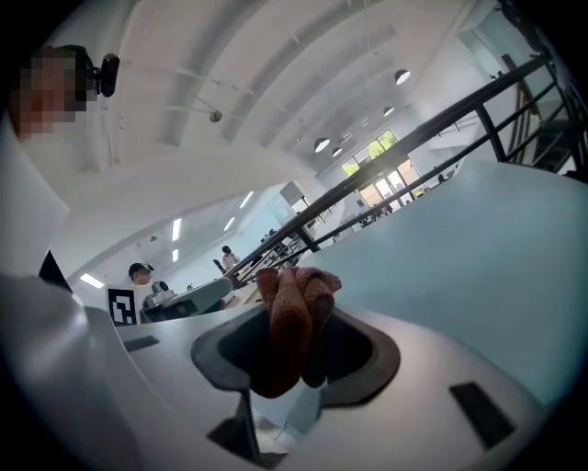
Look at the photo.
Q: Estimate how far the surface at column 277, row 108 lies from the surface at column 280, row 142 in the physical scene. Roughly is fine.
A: 1.4 m.
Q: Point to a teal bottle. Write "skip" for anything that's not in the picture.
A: skip
